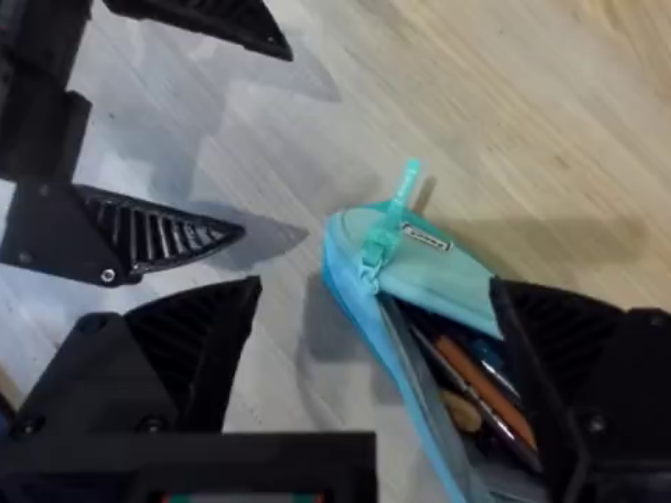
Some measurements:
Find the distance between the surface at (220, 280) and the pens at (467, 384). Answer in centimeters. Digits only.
19.3
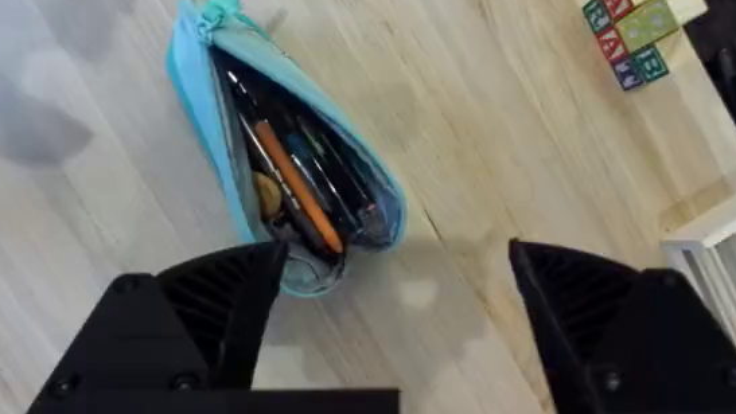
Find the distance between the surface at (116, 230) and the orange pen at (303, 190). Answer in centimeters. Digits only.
15.2
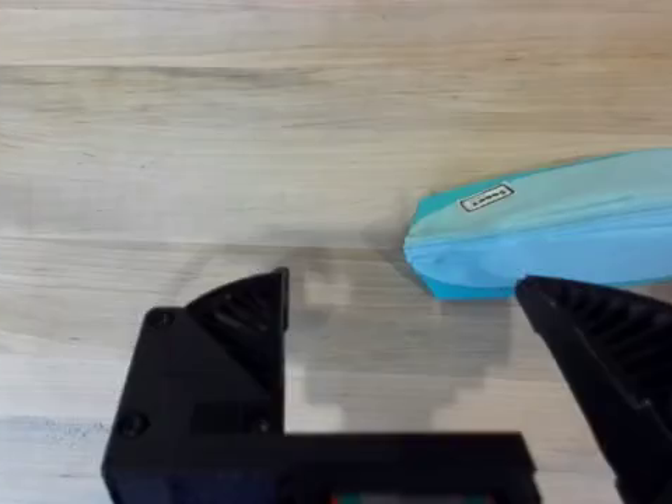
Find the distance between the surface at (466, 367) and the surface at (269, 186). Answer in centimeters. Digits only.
20.0
